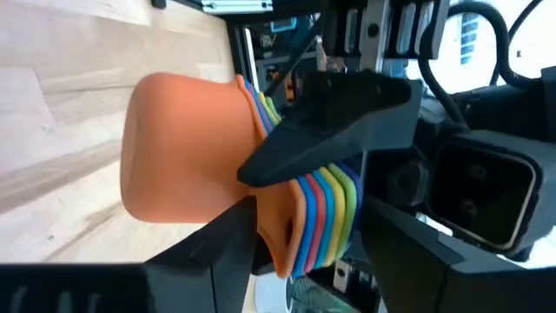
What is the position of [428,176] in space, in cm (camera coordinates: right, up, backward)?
(7.7, -0.9, -14.3)

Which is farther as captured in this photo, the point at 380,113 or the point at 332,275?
the point at 332,275

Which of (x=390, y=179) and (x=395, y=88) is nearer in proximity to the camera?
(x=395, y=88)

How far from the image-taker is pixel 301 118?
0.377 feet

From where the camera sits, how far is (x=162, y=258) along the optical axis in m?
0.06

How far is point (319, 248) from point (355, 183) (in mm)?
27

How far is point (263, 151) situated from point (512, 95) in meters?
0.16

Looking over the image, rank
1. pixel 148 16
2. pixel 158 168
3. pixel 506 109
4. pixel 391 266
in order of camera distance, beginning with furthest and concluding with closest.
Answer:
pixel 148 16 > pixel 506 109 > pixel 158 168 > pixel 391 266

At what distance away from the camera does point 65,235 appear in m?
0.22

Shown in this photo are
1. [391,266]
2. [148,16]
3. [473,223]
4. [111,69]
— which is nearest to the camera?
[391,266]

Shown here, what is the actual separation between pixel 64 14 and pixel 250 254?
0.28 metres

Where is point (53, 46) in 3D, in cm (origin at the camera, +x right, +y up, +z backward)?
(-18.3, 9.0, -22.6)

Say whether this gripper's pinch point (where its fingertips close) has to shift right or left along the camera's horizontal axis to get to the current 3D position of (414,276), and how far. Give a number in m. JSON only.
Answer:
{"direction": "right", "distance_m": 0.023}

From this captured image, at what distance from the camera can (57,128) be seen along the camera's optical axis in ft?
0.73

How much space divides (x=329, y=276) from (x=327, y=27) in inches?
5.95

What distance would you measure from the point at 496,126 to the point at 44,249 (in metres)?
0.32

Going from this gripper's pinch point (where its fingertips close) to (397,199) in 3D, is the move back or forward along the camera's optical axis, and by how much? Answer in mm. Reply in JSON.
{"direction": "forward", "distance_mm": 32}

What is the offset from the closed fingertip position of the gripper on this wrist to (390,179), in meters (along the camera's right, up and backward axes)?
(0.047, 0.007, -0.035)

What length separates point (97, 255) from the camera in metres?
0.25

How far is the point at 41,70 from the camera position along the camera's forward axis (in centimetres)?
21.5

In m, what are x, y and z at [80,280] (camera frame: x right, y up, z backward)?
(-0.025, -0.016, -0.036)

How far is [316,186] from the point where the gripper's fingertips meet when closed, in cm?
1.6

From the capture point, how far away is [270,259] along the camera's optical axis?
0.355 ft

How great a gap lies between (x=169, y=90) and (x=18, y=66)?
0.585 ft

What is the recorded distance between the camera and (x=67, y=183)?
0.23 m

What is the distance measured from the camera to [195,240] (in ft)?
0.23

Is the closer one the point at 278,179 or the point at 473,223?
the point at 278,179
